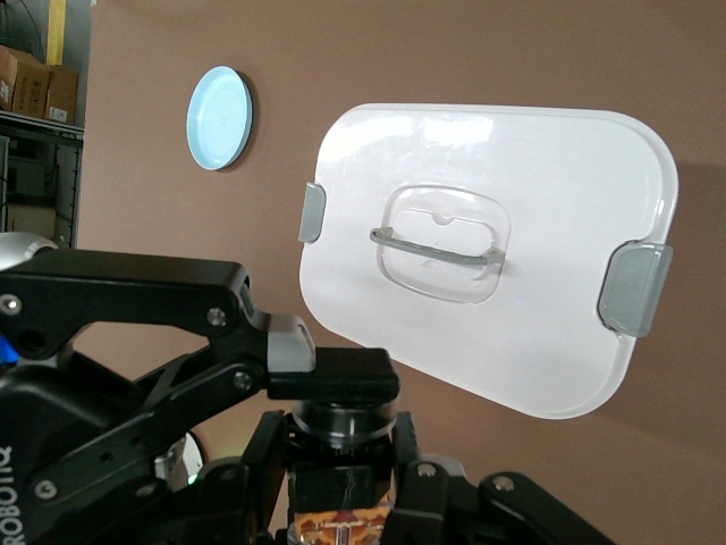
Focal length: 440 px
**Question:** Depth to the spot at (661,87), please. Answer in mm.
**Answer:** 412 mm

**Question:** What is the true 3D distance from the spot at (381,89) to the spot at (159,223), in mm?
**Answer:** 613 mm

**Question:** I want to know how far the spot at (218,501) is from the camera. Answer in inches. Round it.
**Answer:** 4 in

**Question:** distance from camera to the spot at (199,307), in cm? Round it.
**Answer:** 9 cm

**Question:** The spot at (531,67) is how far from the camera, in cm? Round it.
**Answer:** 48 cm

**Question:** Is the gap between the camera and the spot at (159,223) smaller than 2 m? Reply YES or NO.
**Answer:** YES

